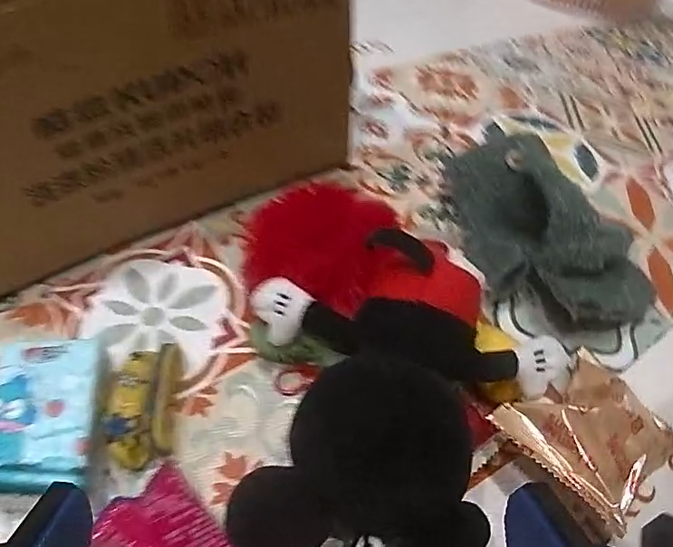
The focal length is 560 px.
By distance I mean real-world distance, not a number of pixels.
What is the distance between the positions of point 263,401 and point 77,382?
0.079 meters

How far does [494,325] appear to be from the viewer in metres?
0.262

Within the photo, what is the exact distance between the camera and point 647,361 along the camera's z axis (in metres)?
0.249

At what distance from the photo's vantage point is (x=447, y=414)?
0.594 feet

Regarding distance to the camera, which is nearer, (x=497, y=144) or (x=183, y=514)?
(x=183, y=514)

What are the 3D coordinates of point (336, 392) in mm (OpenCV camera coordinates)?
(0, 39, 180)

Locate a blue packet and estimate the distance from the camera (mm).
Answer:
[38, 418], 192 mm

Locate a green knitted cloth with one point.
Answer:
(550, 228)

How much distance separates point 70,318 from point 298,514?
161 mm

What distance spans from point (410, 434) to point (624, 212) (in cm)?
23.9

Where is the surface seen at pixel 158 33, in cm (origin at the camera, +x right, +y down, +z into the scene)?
(-7.5, -10.6, 21.8)

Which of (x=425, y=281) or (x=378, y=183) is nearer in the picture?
(x=425, y=281)

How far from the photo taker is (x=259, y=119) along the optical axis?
0.918 ft

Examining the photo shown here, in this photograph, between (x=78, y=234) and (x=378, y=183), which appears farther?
(x=378, y=183)

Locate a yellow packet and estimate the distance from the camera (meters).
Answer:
[142,409], 0.202 meters

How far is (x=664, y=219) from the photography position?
0.322m

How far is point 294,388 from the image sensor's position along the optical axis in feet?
0.778

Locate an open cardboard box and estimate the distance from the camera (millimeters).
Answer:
(124,83), 227 millimeters

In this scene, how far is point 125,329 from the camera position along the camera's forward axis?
257mm

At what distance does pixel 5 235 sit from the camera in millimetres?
242

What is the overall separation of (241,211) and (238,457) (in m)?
0.148
